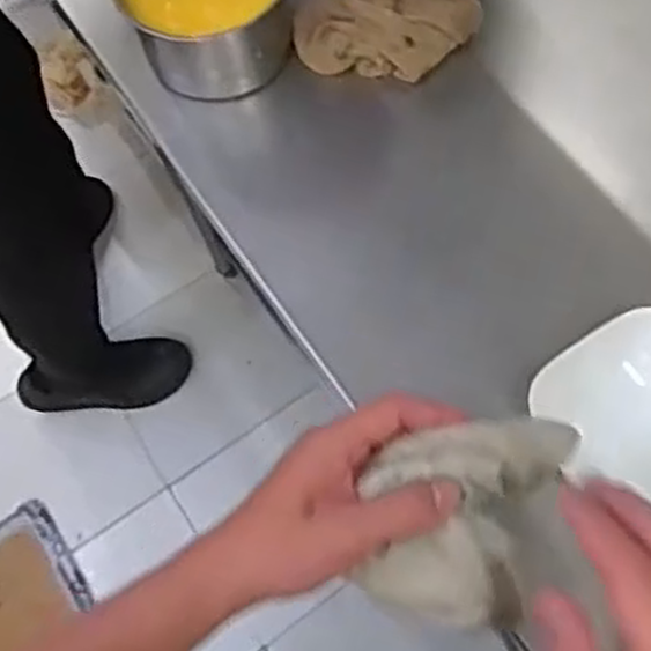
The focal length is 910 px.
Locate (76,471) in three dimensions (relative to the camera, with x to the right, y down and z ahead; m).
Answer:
(-0.399, 0.230, 1.634)

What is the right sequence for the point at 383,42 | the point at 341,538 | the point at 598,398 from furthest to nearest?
the point at 383,42 > the point at 598,398 > the point at 341,538

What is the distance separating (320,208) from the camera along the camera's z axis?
0.912 meters

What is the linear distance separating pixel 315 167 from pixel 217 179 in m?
0.098

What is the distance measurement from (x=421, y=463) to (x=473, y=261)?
38.0 centimetres

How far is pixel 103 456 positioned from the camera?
163.7 cm

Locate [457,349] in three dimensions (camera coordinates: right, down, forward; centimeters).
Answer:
(12.8, 2.2, 87.7)

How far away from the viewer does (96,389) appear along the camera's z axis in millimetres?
1640

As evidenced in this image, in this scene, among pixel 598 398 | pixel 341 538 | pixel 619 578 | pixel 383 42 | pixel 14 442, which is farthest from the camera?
pixel 14 442

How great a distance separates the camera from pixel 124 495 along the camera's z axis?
1.617m

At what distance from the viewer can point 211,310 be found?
164.1 cm

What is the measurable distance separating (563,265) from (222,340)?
90.7 centimetres

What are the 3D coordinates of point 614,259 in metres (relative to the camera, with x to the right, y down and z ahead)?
(0.259, -0.058, 0.789)

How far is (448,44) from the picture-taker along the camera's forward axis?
0.838 m

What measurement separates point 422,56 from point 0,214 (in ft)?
2.717

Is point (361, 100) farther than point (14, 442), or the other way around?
point (14, 442)

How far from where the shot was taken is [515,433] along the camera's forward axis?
549 mm

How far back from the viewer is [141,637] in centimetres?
48.4

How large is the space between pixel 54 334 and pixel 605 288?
1032 millimetres

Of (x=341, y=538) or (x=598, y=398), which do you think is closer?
(x=341, y=538)

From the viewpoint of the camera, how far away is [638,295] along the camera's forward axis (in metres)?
0.776

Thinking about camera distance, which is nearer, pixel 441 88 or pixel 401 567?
pixel 401 567

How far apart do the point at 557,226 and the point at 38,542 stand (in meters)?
1.091
